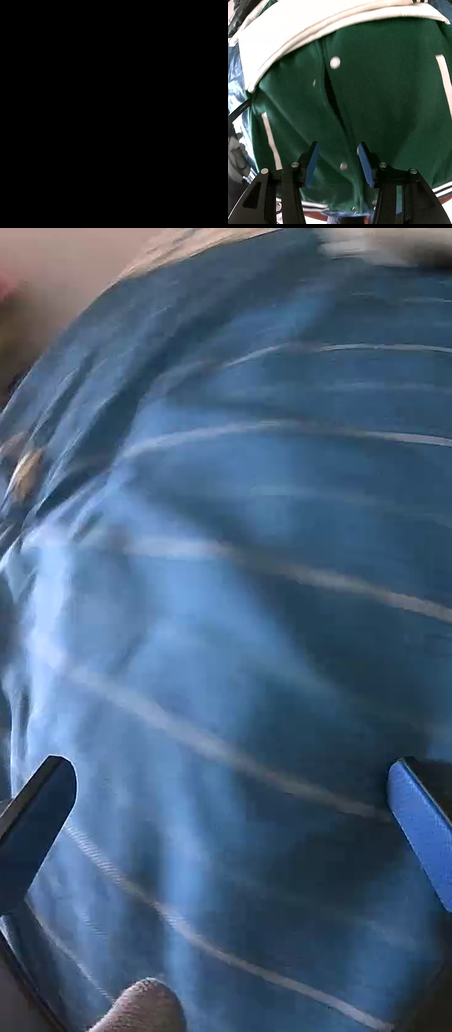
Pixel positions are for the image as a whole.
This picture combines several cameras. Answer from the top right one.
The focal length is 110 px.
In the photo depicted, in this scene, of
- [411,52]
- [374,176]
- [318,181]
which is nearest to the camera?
[374,176]

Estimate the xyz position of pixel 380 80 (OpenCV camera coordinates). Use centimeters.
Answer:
(4.6, -3.6, 11.5)

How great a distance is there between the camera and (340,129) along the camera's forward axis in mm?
128

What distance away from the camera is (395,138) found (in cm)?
11.6

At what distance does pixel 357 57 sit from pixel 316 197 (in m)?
0.227

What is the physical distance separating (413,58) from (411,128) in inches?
3.55

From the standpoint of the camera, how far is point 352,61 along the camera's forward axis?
0.119m

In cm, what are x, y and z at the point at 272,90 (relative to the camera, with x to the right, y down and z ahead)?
(-10.9, -3.5, 14.6)

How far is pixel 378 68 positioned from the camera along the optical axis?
11.4 cm

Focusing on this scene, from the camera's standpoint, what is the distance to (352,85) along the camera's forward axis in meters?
0.122

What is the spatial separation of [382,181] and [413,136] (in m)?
0.084

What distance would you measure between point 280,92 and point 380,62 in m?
0.145

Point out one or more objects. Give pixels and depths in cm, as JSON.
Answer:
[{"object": "green varsity jacket", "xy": [382, 103], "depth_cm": 11.7}]

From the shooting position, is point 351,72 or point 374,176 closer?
point 374,176

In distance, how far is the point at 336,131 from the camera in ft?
0.423

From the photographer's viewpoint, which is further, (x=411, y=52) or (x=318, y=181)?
(x=318, y=181)

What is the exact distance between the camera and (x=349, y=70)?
12.2 centimetres

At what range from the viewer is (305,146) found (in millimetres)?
145
